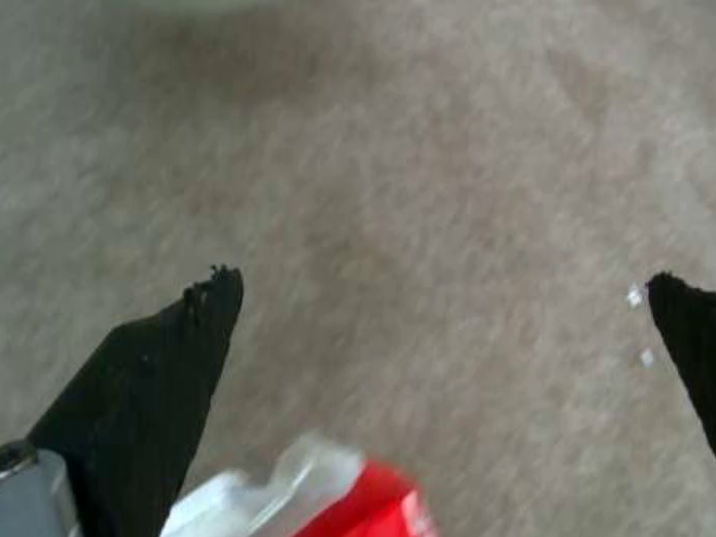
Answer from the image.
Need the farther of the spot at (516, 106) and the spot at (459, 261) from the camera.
The spot at (516, 106).
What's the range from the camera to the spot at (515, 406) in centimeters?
22 cm.
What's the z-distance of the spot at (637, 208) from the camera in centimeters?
31 cm.
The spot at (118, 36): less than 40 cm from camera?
Yes.
